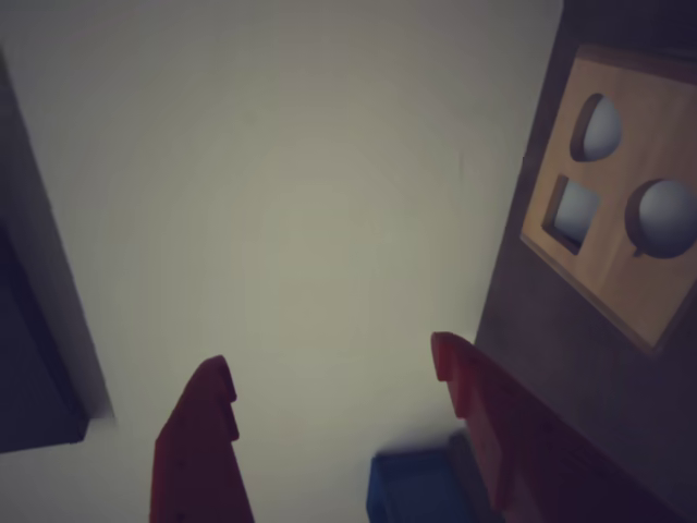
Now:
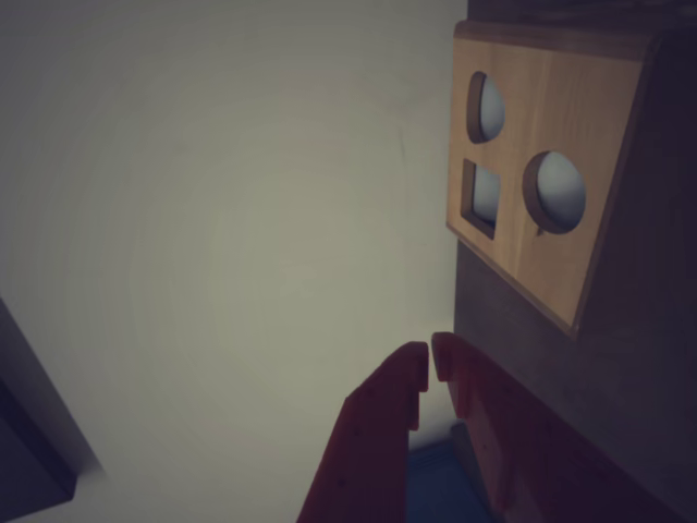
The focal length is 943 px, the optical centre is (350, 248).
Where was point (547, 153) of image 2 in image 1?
[659, 181]
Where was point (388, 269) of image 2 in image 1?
[436, 271]
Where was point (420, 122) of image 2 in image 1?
[510, 133]
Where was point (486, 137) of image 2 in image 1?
[588, 157]
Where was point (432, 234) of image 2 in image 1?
[486, 244]
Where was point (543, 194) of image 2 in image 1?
[643, 219]
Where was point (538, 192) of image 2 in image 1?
[638, 216]
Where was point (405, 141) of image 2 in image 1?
[491, 149]
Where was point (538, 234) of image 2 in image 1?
[635, 256]
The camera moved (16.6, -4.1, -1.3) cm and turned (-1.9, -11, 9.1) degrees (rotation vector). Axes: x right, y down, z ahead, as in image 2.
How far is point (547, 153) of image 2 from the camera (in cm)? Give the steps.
Same point in image 1: (659, 181)
Lens distortion: small
With the camera's turn undone = (659, 181) rotated by (1.9, 11, -9.1) degrees = (858, 75)
Shift in x = 858 - 547 = 311 px
Pixels from centre = 858 - 350 = 508 px
Depth = (focal length × move right - pixels from centre × move ahead) / shift = (943 × 16.6 - 508 × (-1.3)) / 311 = (15653.8 - (-660.4)) / 311 = 16314.2 / 311 = 52.5 cm
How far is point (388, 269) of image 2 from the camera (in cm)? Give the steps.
Same point in image 1: (436, 271)
Lens distortion: small
With the camera's turn undone = (436, 271) rotated by (1.9, 11, -9.1) degrees = (624, 211)
Shift in x = 624 - 388 = 236 px
Pixels from centre = 624 - 350 = 274 px
Depth = (focal length × move right - pixels from centre × move ahead) / shift = (943 × 16.6 - 274 × (-1.3)) / 236 = (15653.8 - (-356.2)) / 236 = 16010 / 236 = 67.8 cm
